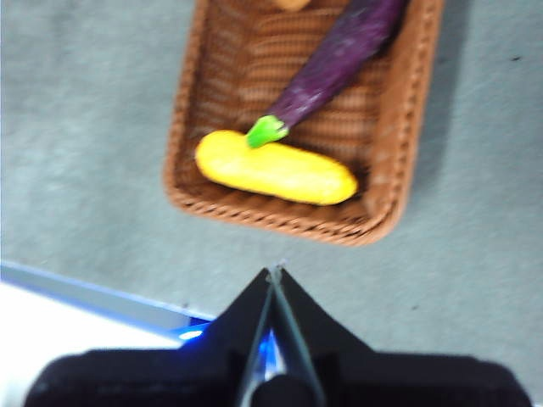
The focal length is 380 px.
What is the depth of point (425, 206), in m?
0.31
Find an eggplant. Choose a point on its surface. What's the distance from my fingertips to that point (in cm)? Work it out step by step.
Where the fingertips would meet: at (277, 275), depth: about 13.4 cm
Eggplant: at (366, 23), depth: about 28.6 cm
Ahead = object depth - fingertip depth = 28.6 - 13.4 = 15.2 cm
Right of the fingertips: about 6.6 cm
Down from the fingertips: about -15.9 cm
Distance = sqrt(ahead^2 + right^2 + down^2) = sqrt(15.2^2 + 6.6^2 + (-15.9)^2) = 23.0 cm
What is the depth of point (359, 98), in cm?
32.3
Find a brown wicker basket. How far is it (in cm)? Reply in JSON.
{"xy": [248, 46], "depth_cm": 35.5}
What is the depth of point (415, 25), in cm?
27.2
